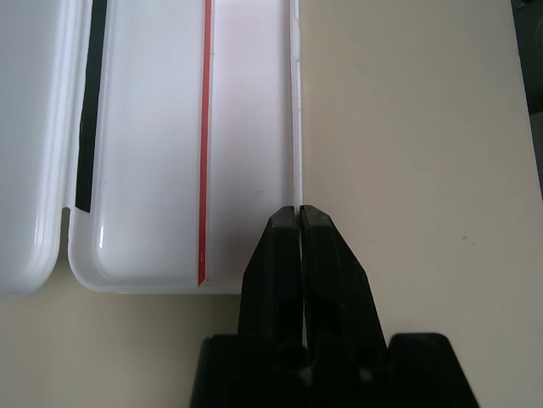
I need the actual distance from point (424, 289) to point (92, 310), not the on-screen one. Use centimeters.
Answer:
Around 13.0cm.
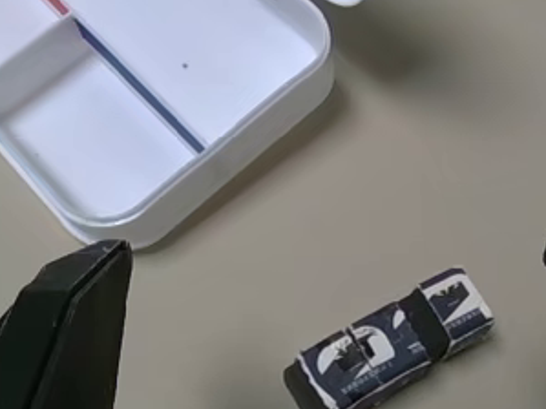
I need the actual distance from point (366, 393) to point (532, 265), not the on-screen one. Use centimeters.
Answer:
Around 5.9cm.
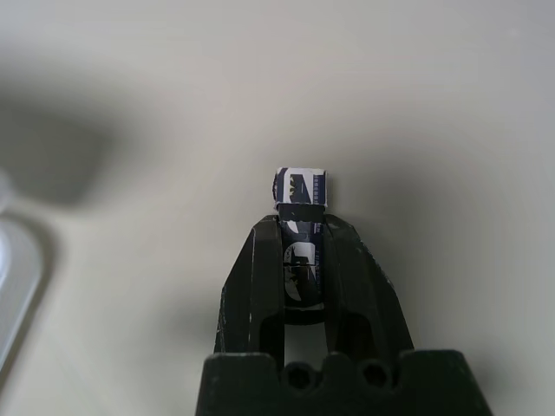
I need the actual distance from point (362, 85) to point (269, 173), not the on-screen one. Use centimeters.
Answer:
Around 5.1cm.
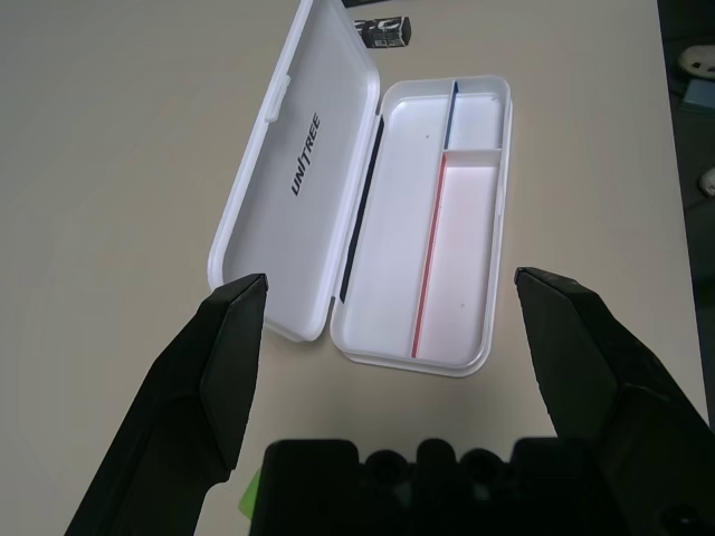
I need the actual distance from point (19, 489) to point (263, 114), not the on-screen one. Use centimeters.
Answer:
Around 27.1cm.
